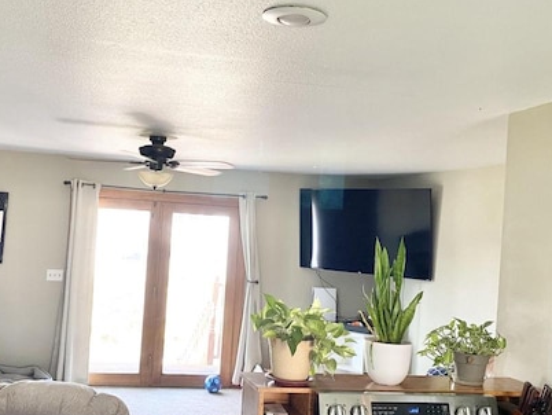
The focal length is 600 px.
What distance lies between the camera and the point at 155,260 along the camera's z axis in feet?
20.4

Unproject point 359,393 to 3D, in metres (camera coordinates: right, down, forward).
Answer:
(0.29, 0.65, 2.12)

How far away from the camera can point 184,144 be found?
4.48 m

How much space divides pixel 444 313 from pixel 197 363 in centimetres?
263

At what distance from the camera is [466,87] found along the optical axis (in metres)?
2.41

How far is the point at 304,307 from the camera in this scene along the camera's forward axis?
21.9 feet

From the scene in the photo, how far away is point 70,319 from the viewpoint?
5752 millimetres

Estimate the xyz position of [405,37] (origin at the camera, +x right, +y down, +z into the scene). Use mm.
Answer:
(385, -507, 1848)

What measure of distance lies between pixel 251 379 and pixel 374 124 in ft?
5.53

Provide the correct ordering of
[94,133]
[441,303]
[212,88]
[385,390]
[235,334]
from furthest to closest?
[235,334] → [441,303] → [94,133] → [212,88] → [385,390]

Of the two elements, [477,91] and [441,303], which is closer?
[477,91]

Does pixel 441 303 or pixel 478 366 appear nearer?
pixel 478 366

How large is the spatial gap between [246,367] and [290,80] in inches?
176

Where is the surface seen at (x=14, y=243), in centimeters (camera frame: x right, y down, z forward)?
(-259, 36, 575)

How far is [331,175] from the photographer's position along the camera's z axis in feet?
21.1

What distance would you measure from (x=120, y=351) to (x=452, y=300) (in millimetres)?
3315

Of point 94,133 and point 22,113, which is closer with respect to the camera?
point 22,113

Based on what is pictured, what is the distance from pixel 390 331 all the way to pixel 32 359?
4.59 m

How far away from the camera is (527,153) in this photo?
2.69m

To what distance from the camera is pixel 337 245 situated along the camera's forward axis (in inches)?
241

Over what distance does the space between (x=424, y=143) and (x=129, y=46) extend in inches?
92.3

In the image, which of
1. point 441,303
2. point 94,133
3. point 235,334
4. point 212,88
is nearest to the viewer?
point 212,88

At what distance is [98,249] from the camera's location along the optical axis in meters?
6.07
